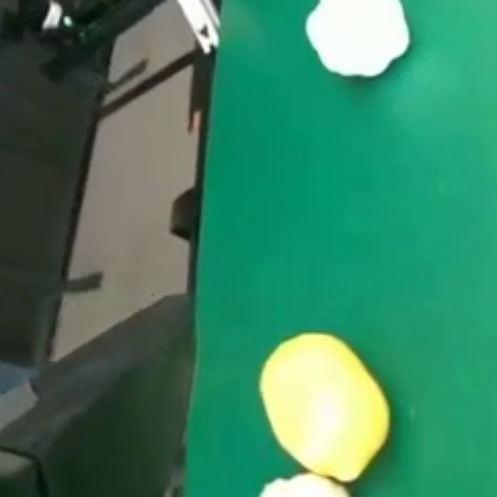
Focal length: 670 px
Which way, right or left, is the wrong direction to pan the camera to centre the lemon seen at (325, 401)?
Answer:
left
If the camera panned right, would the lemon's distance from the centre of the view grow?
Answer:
no
